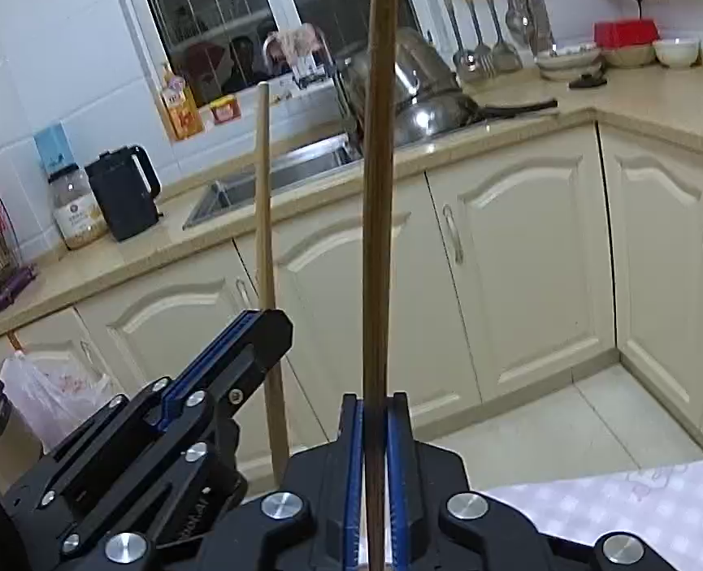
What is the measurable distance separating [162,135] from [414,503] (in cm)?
157.8

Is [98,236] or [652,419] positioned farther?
[98,236]

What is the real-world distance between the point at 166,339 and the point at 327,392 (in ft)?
1.36

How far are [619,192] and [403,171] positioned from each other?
513 mm

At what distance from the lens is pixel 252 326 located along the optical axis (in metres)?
0.17

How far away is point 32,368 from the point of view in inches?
40.27

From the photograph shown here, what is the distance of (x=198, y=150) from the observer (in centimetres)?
151.4

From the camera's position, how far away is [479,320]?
120.2 cm

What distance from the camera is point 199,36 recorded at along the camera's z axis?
1431 mm

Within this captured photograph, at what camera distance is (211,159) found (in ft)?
5.00

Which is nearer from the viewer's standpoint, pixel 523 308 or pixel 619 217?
pixel 619 217

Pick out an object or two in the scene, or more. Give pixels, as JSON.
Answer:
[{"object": "chopstick", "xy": [377, 238]}]

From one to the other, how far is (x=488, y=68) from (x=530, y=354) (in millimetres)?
908

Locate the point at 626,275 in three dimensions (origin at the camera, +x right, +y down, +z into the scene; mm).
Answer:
(690, -24, 1132)

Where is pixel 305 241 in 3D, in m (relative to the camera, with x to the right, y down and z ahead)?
(-0.098, -0.093, 1.059)

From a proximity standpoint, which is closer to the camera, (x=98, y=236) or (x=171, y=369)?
(x=171, y=369)

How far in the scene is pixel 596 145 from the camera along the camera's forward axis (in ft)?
3.40

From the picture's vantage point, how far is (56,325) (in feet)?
3.46
